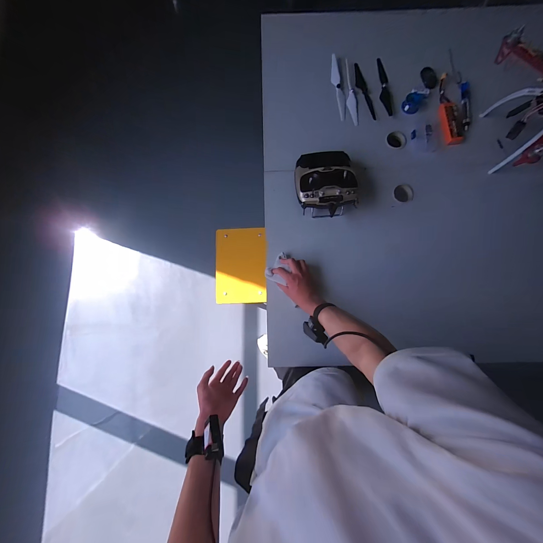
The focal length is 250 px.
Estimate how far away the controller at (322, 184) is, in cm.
73.4
